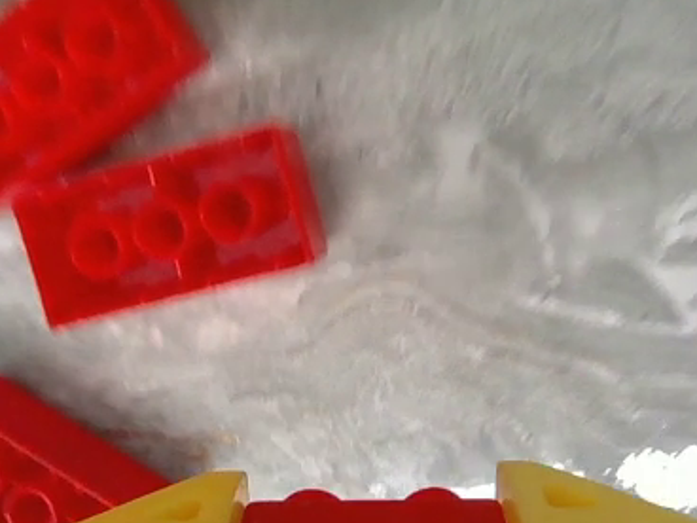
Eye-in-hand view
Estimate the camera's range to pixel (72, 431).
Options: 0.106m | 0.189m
0.189m
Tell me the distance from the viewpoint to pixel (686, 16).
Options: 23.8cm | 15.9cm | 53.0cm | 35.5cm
15.9cm
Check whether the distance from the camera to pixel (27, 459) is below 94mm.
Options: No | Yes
No
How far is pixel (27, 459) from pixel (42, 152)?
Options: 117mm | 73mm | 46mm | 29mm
73mm
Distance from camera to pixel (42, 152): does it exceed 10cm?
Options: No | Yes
Yes
